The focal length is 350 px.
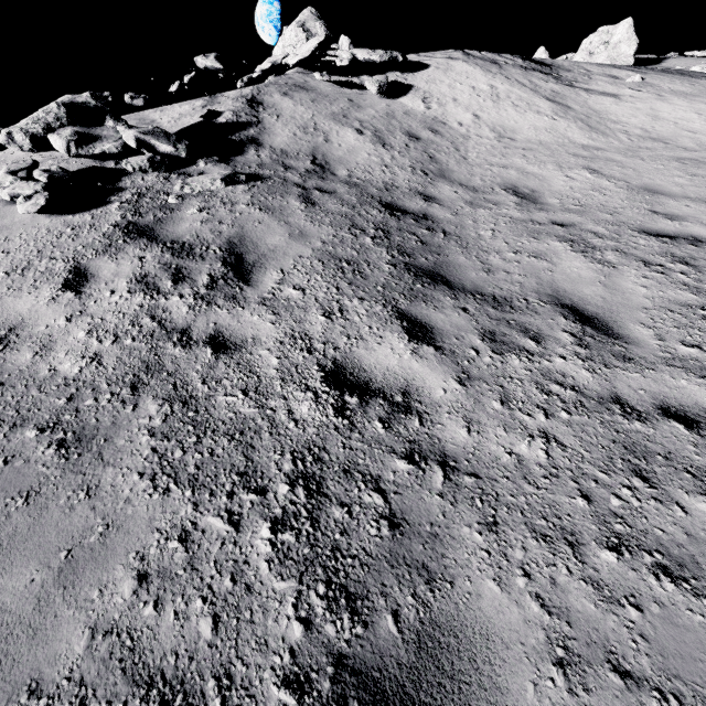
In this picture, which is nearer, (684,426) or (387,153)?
(684,426)

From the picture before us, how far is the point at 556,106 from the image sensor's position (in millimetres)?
11039

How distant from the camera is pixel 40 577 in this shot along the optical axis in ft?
6.52

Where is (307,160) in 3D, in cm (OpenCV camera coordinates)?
(-98, -413, 757)

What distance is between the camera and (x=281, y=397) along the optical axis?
3.10 m

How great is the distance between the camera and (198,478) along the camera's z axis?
98.3 inches

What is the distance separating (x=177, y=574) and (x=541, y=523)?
7.39ft

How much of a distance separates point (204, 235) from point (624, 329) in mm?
5388

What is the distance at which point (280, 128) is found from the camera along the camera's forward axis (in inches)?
333

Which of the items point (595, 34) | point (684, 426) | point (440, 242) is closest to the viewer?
point (684, 426)

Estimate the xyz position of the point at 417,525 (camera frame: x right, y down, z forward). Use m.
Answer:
(0.41, 1.11, 2.27)

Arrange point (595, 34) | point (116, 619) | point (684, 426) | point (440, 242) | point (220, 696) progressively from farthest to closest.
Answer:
point (595, 34) → point (440, 242) → point (684, 426) → point (116, 619) → point (220, 696)

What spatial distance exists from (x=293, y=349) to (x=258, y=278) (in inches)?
52.0

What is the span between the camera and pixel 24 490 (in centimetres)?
239

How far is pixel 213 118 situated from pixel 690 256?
10.2m

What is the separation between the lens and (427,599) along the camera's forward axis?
6.40 ft

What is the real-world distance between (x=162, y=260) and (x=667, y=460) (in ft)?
18.3

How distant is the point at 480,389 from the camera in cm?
318

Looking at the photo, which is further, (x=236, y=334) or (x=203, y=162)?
(x=203, y=162)

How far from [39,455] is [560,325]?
4.91m

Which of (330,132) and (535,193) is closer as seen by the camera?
(535,193)

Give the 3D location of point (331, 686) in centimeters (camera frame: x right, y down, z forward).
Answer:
(-10, 157, 166)

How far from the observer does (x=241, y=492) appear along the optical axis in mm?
2420
